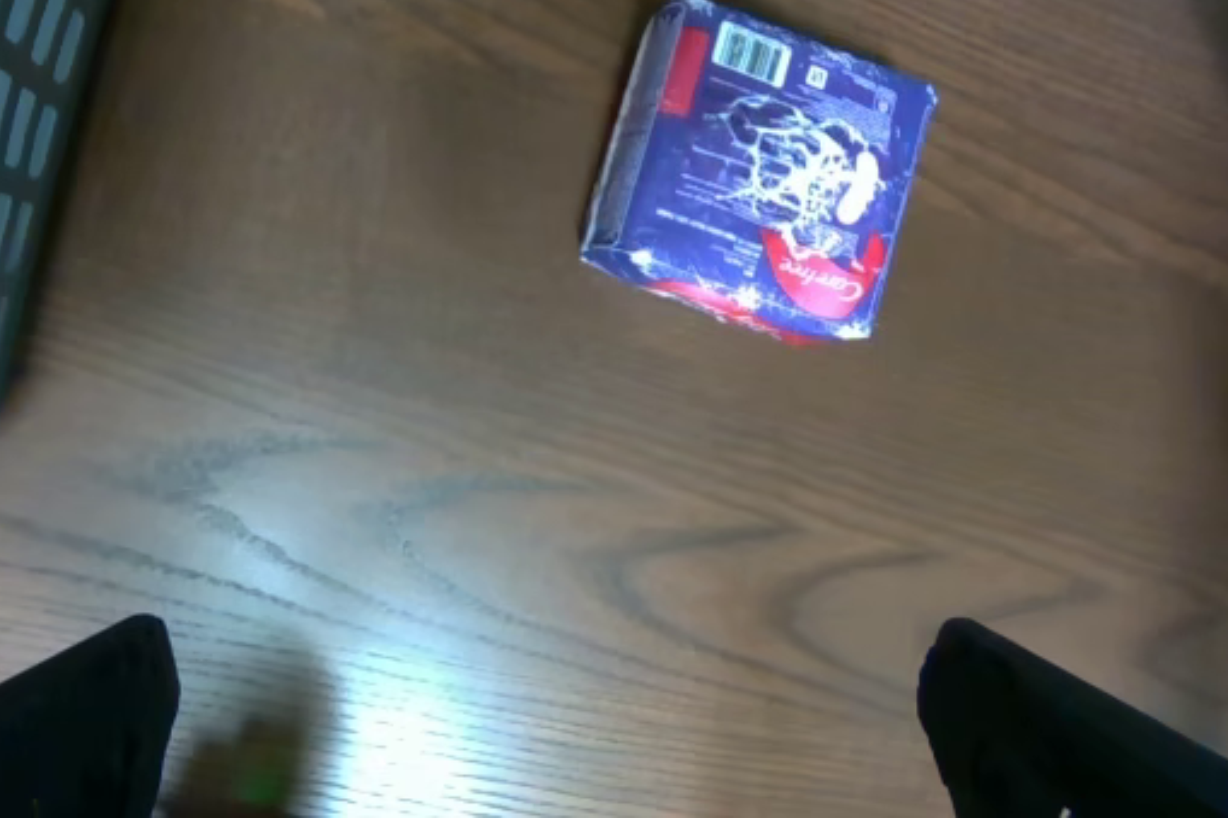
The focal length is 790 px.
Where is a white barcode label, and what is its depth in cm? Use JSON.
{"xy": [746, 54], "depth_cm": 32.7}
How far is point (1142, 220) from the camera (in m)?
0.435
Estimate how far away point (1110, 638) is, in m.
0.448
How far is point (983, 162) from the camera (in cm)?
41.4
